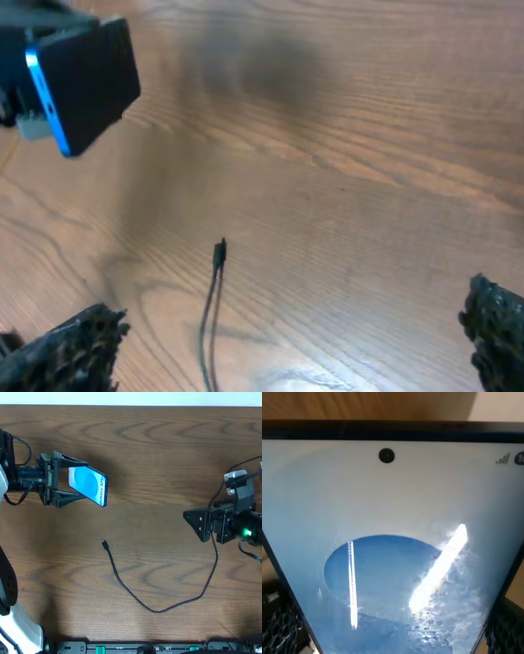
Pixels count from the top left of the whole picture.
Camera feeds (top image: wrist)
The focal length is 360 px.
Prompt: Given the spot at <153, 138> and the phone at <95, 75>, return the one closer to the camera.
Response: phone at <95, 75>

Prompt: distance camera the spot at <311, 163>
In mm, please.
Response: 382

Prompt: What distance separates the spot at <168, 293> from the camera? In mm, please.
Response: 428

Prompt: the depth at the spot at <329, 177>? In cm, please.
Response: 36.4

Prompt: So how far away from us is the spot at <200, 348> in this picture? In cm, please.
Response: 38.0

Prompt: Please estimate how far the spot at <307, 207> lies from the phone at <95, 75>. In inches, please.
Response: 8.8

